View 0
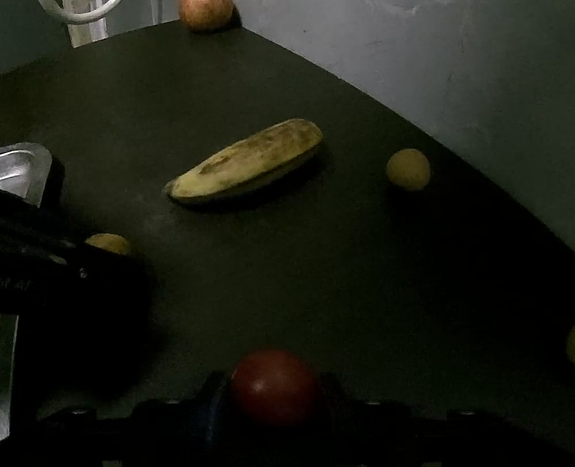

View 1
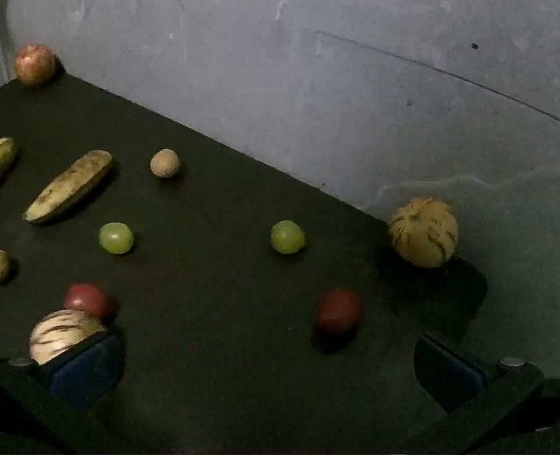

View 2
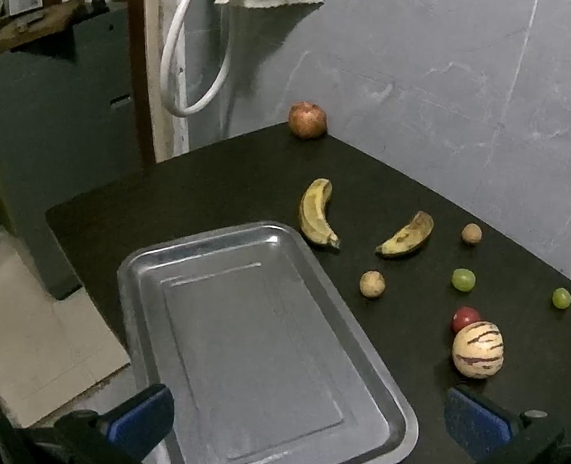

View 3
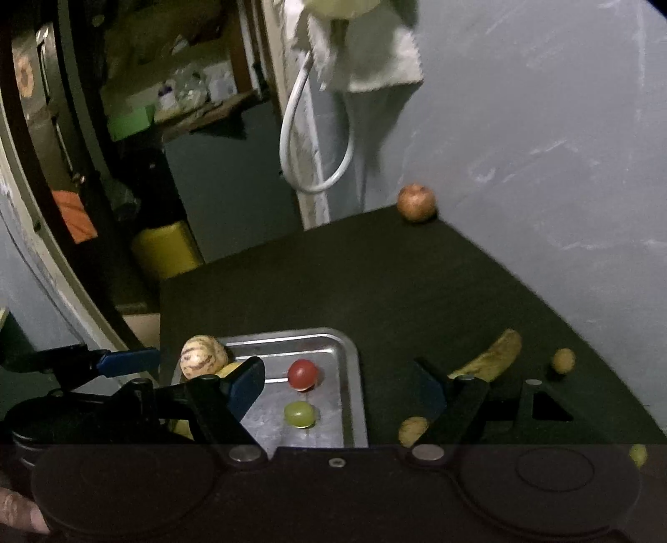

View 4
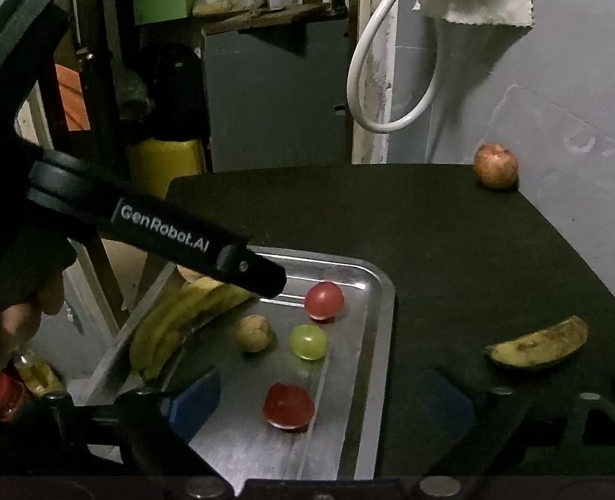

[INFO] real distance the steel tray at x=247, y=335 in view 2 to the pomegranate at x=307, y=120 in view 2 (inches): 16
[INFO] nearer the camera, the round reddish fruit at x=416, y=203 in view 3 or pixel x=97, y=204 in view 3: round reddish fruit at x=416, y=203 in view 3
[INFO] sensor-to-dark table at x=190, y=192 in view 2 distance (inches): 23
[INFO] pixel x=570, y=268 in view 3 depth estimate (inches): 12
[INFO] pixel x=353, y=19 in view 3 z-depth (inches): 14
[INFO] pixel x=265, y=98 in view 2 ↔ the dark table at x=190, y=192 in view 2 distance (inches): 14
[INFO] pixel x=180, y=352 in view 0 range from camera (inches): 7
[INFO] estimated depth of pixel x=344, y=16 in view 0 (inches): 13
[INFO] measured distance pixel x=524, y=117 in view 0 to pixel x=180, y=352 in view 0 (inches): 10
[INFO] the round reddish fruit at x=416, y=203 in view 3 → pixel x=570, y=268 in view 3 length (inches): 10
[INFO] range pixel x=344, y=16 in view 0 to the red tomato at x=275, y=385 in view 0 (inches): 13
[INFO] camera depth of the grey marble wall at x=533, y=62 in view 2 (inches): 17
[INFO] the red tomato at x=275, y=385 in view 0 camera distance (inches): 5
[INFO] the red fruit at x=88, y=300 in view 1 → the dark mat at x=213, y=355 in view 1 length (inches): 4
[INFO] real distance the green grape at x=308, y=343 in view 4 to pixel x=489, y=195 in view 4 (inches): 14
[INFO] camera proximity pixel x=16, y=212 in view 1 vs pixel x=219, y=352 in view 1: pixel x=219, y=352 in view 1
